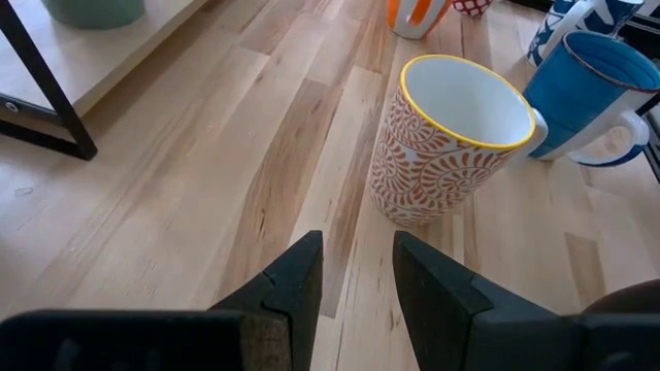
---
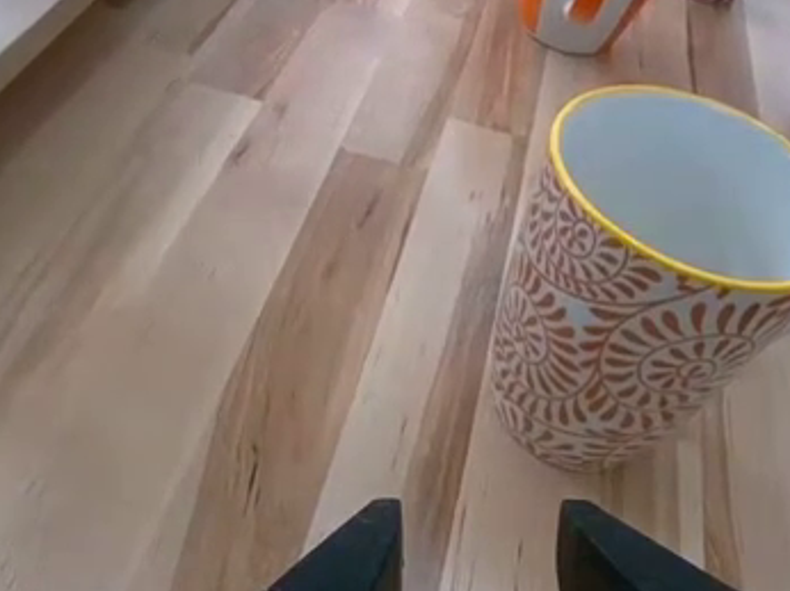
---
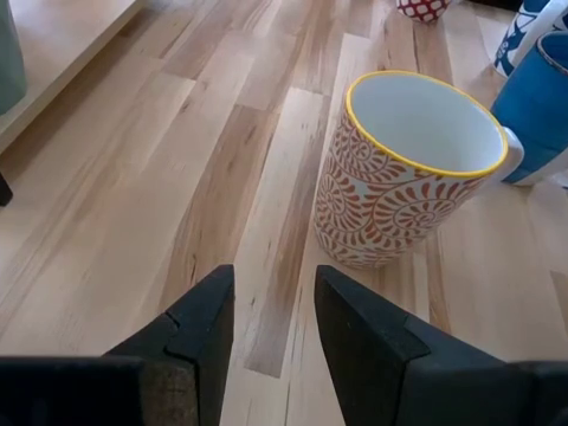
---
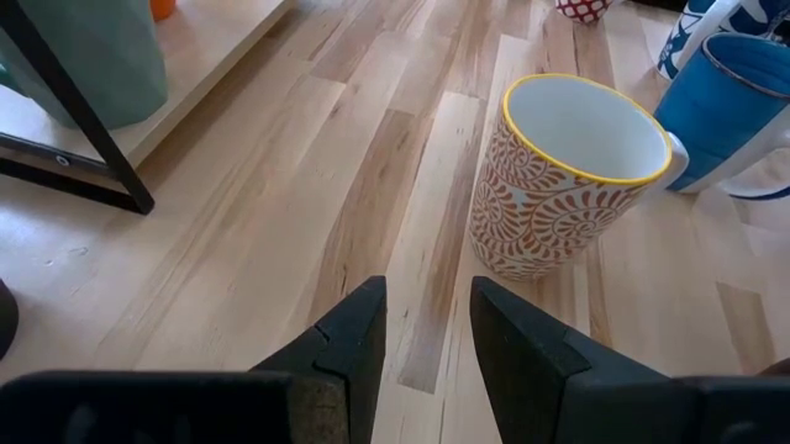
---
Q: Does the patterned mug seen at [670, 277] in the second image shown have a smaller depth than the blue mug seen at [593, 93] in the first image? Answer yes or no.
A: yes
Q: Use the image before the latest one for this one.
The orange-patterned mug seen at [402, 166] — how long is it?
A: roughly 11.9 cm
